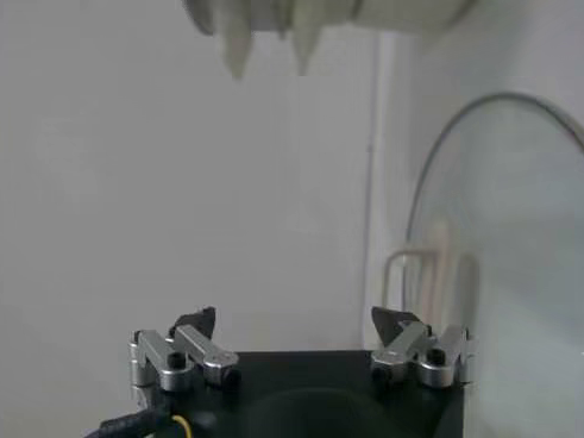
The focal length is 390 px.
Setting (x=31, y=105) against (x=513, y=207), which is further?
(x=31, y=105)

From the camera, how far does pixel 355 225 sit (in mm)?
645

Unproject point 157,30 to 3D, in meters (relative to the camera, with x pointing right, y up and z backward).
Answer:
(-0.216, 0.302, -0.616)

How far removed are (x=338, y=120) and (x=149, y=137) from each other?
30.9 cm

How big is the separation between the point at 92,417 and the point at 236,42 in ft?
2.239

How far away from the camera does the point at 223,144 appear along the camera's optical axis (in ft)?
2.079

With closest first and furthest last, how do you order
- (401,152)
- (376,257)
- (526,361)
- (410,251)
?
(526,361), (410,251), (401,152), (376,257)

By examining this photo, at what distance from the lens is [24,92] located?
616 millimetres

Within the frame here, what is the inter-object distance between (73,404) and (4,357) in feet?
0.477

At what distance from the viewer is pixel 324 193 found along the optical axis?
0.641 metres

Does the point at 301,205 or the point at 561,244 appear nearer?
the point at 561,244

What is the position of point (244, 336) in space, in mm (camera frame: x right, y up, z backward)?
(-81, -198, -656)

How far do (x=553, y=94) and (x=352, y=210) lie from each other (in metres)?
0.434

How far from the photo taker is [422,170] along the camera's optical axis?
0.389 meters

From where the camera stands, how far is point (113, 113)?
625mm

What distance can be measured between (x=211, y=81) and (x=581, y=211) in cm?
55.5

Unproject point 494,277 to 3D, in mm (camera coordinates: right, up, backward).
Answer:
(132, -38, -259)

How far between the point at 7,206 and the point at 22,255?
0.085 metres

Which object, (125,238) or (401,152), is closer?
(401,152)

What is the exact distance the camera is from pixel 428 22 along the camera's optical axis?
0.310m

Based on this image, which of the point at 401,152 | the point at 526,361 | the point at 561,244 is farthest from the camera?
the point at 401,152

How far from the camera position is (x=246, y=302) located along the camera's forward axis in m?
0.653

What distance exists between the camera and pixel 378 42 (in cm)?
61.6
